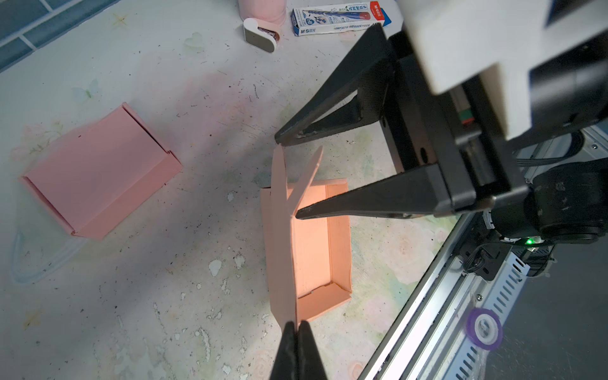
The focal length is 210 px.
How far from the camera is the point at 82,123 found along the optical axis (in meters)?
0.342

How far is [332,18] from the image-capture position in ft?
1.386

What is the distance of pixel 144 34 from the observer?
0.389 m

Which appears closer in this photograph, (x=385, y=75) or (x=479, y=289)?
(x=385, y=75)

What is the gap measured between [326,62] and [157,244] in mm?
422

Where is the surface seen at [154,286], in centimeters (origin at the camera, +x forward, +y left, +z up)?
(30.1, 20.0, -10.3)

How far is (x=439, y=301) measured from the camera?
1.107ft

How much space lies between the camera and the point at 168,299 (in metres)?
0.299

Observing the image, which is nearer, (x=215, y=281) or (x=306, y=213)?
(x=306, y=213)

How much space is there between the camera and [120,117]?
12.03 inches

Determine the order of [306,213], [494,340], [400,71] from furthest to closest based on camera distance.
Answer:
[494,340]
[306,213]
[400,71]

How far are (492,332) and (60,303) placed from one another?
0.624m

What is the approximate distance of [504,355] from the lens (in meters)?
0.327

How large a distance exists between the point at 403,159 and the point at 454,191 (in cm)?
5.5

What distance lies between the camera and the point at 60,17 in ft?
1.260

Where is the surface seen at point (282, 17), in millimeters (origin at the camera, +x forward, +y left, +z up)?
(412, 26, 344)

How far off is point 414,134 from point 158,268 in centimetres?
34.5

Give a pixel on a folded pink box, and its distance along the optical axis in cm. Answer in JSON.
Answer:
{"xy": [98, 171], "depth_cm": 28.6}
